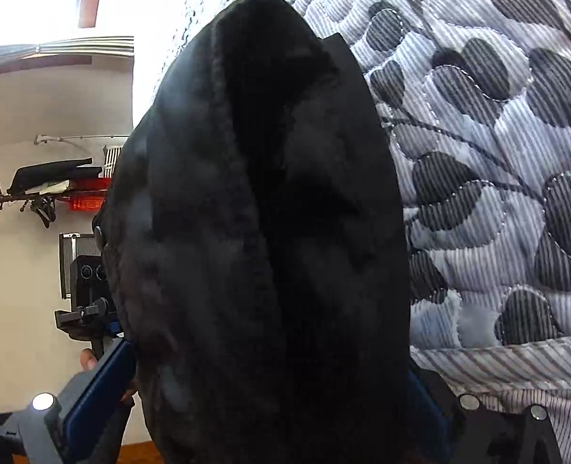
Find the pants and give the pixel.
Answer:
[265,258]

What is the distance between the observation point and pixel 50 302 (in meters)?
1.784

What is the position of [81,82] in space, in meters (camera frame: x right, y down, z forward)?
(-1.653, -1.327, 1.770)

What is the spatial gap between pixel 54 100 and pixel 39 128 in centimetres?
35.6

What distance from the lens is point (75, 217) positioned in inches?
81.03

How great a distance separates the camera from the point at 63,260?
1515 mm

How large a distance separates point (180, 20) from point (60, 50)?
181.9 centimetres

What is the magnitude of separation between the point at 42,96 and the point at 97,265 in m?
2.520

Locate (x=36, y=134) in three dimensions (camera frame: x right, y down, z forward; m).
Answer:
(-2.313, -1.018, 1.902)

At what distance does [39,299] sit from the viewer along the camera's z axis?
1.731 m

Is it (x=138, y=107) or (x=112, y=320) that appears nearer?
(x=112, y=320)

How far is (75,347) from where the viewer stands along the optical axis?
1840mm

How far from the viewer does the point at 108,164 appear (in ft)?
7.345

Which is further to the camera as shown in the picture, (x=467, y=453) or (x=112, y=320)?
(x=112, y=320)

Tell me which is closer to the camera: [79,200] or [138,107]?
[138,107]

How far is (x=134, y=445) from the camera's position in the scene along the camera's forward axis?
198.9 centimetres

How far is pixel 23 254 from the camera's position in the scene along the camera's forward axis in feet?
5.597

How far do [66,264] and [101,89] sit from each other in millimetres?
1539
